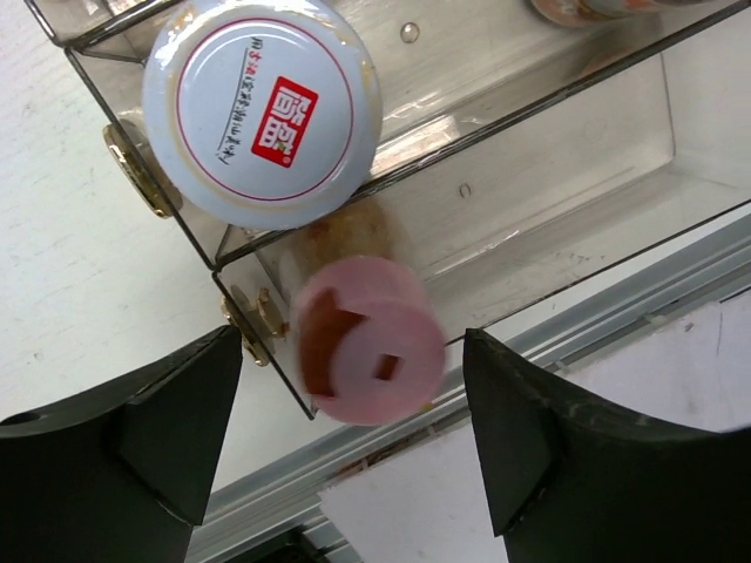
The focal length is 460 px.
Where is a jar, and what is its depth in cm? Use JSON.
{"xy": [369, 334], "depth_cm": 13.5}
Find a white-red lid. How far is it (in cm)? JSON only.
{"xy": [262, 99], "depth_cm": 11.5}
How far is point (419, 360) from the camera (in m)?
0.14
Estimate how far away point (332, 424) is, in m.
0.29
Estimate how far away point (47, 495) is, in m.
0.06
